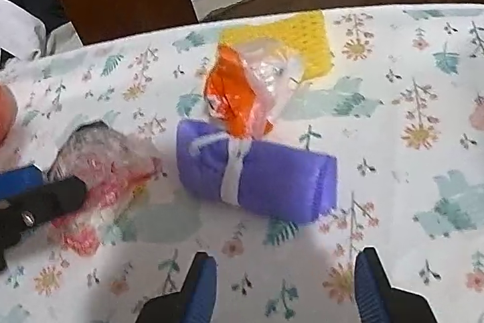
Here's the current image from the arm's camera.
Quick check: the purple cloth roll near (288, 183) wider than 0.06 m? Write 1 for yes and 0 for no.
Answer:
0
